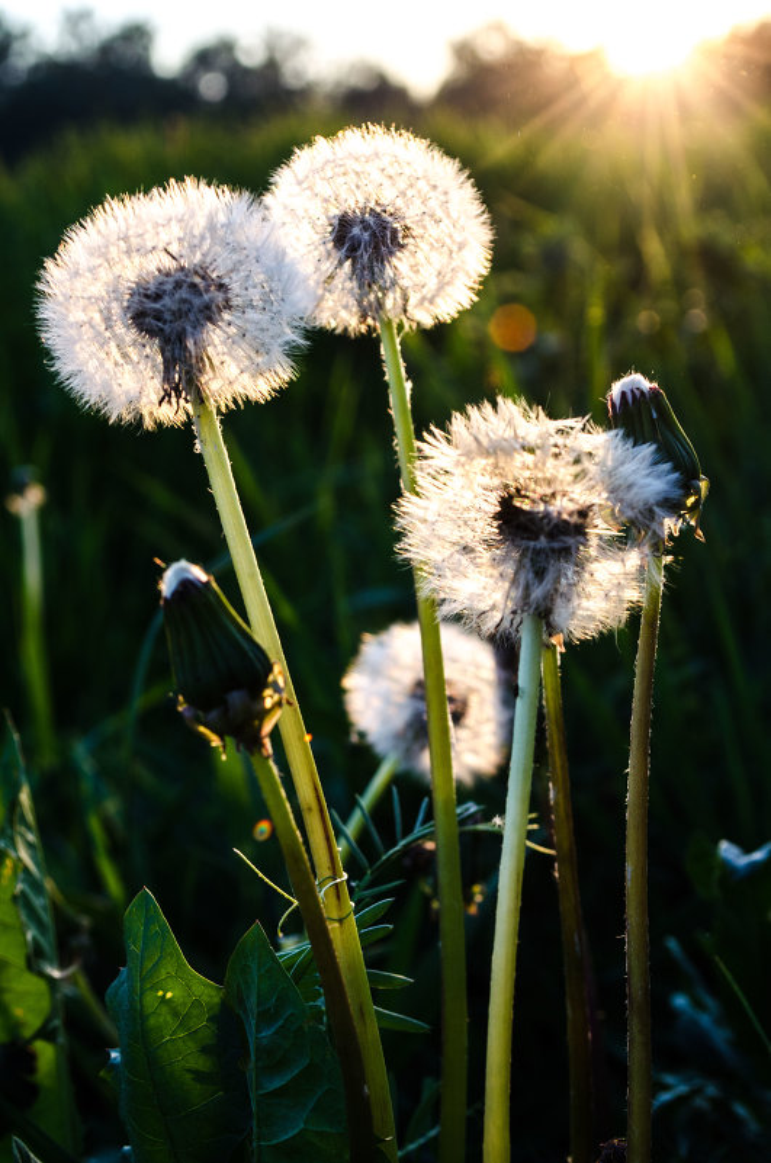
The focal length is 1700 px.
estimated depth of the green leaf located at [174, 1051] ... 29.1 cm
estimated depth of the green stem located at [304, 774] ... 27.9 cm
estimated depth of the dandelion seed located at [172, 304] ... 28.6 cm
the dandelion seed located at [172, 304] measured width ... 4.5 cm
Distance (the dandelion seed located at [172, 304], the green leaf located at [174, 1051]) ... 12.8 cm
